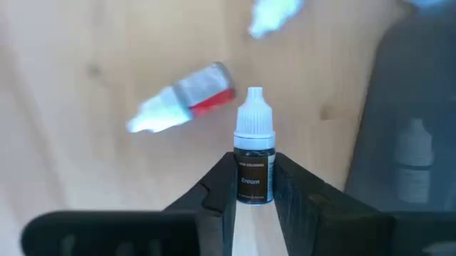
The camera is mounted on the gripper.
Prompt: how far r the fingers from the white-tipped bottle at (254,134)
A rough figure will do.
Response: about 0.02 meters

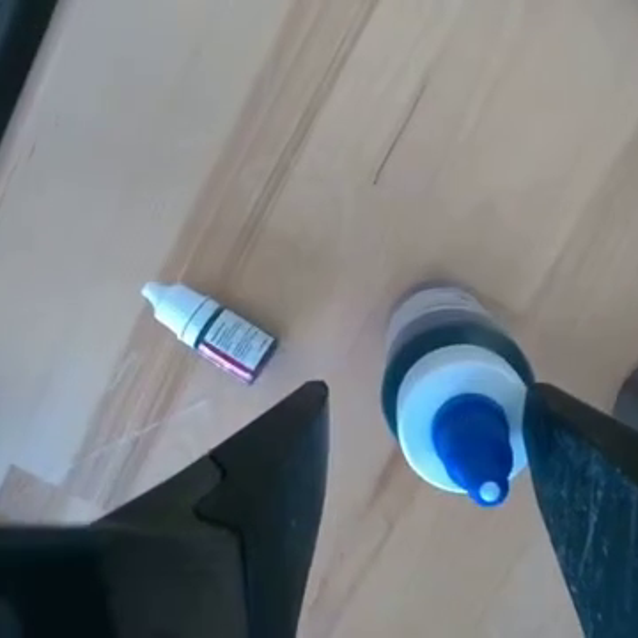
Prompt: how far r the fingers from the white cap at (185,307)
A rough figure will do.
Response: about 0.11 meters

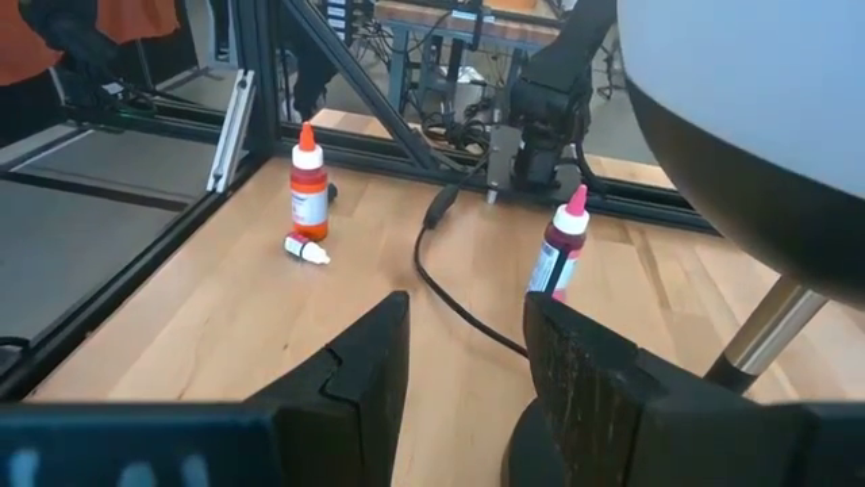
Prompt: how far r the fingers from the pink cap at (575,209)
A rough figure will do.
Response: about 0.28 meters

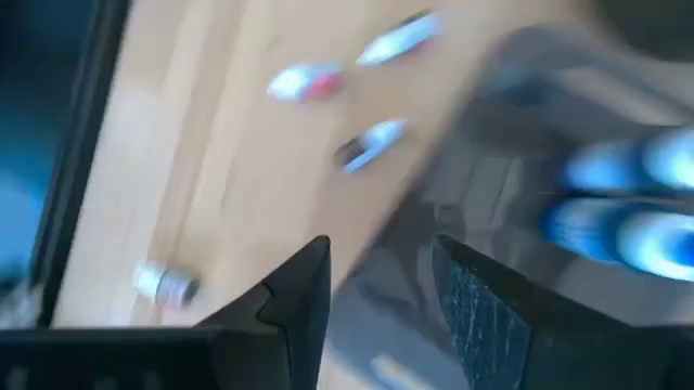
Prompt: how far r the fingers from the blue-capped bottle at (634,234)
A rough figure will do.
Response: about 0.12 meters

